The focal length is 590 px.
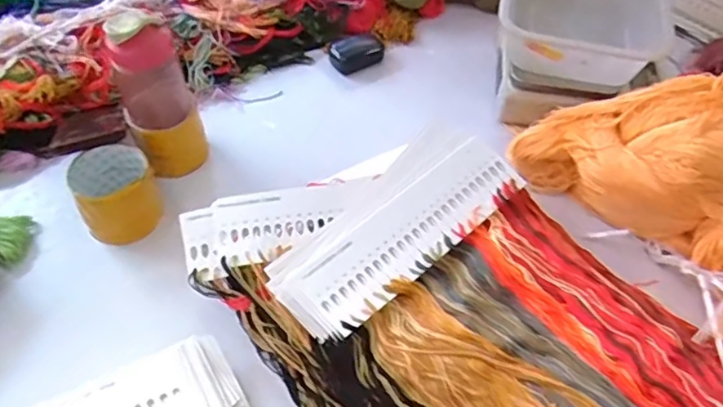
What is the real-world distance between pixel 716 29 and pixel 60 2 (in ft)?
3.339

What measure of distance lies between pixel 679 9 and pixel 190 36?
0.796 meters

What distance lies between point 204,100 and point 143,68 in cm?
17.4

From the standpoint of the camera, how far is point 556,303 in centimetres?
56.9

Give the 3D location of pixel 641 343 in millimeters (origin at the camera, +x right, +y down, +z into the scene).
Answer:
(256, 128, 538)

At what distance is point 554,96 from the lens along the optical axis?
2.494 ft

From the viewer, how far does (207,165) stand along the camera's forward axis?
2.417ft

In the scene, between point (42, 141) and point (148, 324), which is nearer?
point (148, 324)

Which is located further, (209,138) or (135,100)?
(209,138)

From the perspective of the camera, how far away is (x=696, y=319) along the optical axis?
0.662 meters

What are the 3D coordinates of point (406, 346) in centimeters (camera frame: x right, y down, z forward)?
(4.0, 12.7, 52.6)

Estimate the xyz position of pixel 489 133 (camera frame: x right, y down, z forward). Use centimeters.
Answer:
(17.5, -9.6, 80.8)

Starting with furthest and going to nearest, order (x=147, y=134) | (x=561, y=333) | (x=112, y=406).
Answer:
(x=147, y=134) → (x=561, y=333) → (x=112, y=406)

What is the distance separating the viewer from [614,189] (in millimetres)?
647

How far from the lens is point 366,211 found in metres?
0.607

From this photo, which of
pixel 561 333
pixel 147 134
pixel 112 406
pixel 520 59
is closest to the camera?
pixel 112 406

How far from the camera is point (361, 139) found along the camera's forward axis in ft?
2.689

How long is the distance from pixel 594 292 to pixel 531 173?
193 millimetres

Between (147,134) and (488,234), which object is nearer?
(488,234)

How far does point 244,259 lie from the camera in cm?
57.5

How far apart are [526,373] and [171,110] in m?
0.462

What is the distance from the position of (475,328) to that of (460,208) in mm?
133

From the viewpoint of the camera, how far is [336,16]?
2.963 ft
